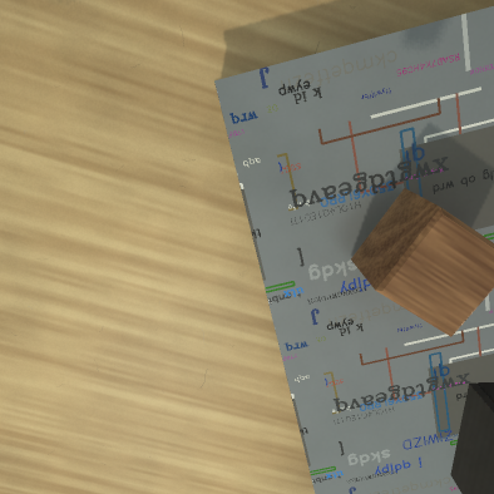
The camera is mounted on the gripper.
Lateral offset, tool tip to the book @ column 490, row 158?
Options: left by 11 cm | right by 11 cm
right by 11 cm
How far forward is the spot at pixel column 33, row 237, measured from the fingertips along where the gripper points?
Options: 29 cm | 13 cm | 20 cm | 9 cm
13 cm
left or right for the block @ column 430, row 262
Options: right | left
right
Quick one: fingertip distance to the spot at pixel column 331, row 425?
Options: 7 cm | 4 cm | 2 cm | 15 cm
15 cm
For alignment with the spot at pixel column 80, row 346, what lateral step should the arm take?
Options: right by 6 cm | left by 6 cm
left by 6 cm
